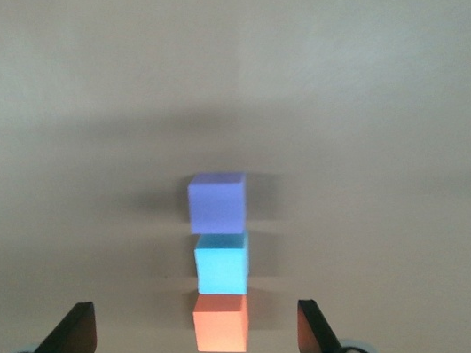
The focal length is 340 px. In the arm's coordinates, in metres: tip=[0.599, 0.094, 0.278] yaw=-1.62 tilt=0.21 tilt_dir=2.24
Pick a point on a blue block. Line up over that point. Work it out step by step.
Blue block: at (215, 193)
Where the gripper would land: (238, 186)
Gap right in the picture: about -0.026 m
Gap up in the picture: about -0.009 m
Picture right, in the arm's axes = (cos(yaw), sin(yaw)) = (cos(-1.62), sin(-1.62)) = (-0.049, -0.999)
Picture up, in the arm's axes = (-sin(yaw), cos(yaw)) = (0.999, -0.049)
Move = gap right * picture right + gap up * picture up = -0.026 * (-0.049, -0.999) + (-0.009) * (0.999, -0.049) = (-0.008, 0.026) m
New position = tip + move = (0.599, 0.094) + (-0.008, 0.026) = (0.591, 0.120) m
Length of the move = sqrt((-0.008)^2 + 0.026^2) = 0.027 m
Lined up before the move (within 0.02 m)? 0.027 >= 0.02, so no
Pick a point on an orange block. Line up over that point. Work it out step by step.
Orange block: at (220, 315)
Where the gripper would land: (238, 186)
Gap right in the picture: about -0.024 m
Gap up in the picture: about -0.168 m
Picture right, in the arm's axes = (cos(yaw), sin(yaw)) = (cos(-1.62), sin(-1.62)) = (-0.049, -0.999)
Picture up, in the arm's axes = (-sin(yaw), cos(yaw)) = (0.999, -0.049)
Move = gap right * picture right + gap up * picture up = -0.024 * (-0.049, -0.999) + (-0.168) * (0.999, -0.049) = (-0.167, 0.032) m
New position = tip + move = (0.599, 0.094) + (-0.167, 0.032) = (0.432, 0.126) m
Length of the move = sqrt((-0.167)^2 + 0.032^2) = 0.170 m
Lined up before the move (within 0.02 m)? 0.170 >= 0.02, so no
